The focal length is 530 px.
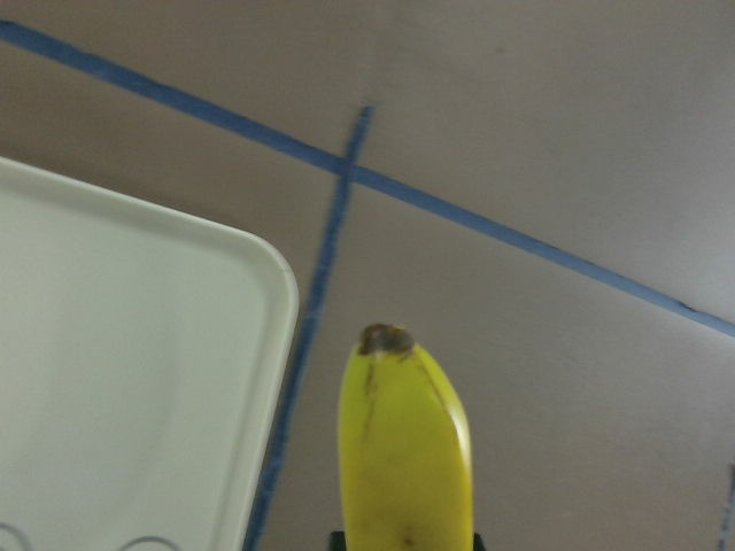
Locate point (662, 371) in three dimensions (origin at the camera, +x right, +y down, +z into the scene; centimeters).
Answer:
(21.7, 6.9, 39.3)

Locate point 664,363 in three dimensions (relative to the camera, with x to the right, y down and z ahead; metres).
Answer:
(0.219, 0.063, 0.394)

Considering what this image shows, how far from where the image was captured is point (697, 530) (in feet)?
1.361

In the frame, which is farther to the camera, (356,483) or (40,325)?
(40,325)

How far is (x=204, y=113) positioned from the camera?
0.848ft

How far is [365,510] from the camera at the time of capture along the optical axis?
0.136 m

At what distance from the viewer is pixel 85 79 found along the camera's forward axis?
23.7cm

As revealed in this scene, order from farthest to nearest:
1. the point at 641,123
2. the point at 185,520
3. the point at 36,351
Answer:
the point at 641,123
the point at 185,520
the point at 36,351

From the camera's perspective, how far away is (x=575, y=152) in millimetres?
352

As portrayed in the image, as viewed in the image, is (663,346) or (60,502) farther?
(663,346)

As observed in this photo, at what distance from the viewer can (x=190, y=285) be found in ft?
0.842

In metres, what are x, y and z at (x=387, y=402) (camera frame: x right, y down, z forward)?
(0.005, 0.032, 0.137)

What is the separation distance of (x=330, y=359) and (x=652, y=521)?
0.950 feet

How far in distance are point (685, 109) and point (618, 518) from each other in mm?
302

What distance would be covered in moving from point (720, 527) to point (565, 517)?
6.62 inches

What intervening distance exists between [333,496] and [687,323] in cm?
29.5

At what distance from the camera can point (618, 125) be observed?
14.44 inches

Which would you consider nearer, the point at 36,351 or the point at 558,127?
the point at 36,351

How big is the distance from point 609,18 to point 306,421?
12.92 inches

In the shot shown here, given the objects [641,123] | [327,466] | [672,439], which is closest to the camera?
[327,466]

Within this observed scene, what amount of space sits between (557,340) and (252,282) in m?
0.205

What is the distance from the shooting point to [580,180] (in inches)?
13.97

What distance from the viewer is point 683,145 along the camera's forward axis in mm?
394
